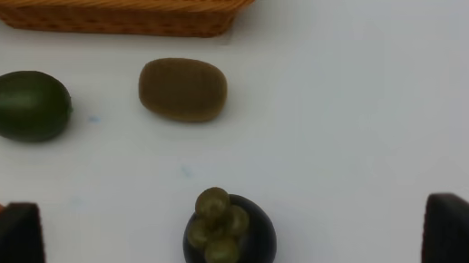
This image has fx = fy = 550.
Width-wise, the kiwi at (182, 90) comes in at 7cm.
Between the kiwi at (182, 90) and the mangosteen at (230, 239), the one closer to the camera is the mangosteen.
